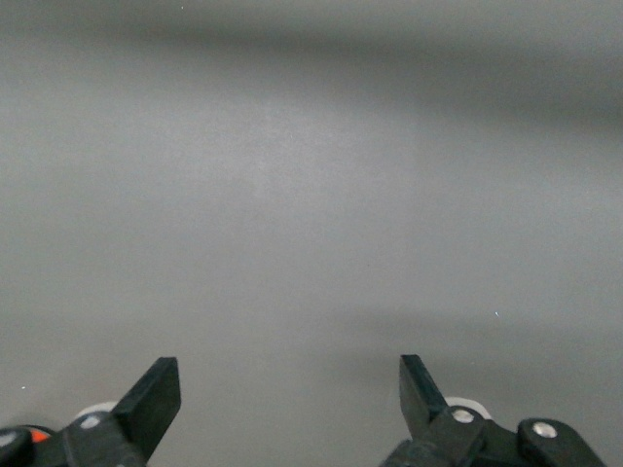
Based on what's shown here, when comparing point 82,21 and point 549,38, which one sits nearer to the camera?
point 549,38

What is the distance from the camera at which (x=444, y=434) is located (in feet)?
0.32

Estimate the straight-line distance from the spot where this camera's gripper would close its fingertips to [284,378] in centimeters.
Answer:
41.5

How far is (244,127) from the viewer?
1.764 ft

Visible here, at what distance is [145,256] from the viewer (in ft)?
1.83

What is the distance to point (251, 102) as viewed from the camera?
53.5 cm

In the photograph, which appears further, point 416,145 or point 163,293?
point 163,293

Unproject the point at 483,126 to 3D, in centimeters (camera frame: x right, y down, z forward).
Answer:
(23.1, -15.2, 51.4)

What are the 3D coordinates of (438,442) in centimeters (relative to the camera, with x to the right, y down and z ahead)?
(3.1, 5.1, 9.3)

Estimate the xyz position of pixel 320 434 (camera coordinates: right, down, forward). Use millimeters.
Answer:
(9, 289, 551)

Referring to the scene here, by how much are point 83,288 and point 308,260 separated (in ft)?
1.13

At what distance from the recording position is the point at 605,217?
0.51 m

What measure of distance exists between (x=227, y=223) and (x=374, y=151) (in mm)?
233

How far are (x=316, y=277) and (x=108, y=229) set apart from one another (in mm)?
319

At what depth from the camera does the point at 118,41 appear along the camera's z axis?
21.43 inches

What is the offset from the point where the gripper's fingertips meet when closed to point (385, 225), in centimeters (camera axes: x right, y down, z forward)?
(11.0, -8.0, 36.6)

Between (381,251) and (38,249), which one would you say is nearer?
(381,251)

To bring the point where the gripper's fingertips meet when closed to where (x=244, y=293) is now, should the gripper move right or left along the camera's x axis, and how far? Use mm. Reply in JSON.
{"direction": "left", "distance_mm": 91}

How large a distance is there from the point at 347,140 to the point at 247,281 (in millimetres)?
246

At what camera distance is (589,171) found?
0.51 m

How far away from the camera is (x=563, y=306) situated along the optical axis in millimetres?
518

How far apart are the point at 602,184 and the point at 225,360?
0.58m

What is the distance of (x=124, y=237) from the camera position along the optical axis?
1.832 feet

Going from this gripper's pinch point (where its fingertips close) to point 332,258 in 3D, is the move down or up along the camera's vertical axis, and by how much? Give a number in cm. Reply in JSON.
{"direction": "up", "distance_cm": 3.3}

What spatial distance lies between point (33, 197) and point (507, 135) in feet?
2.28
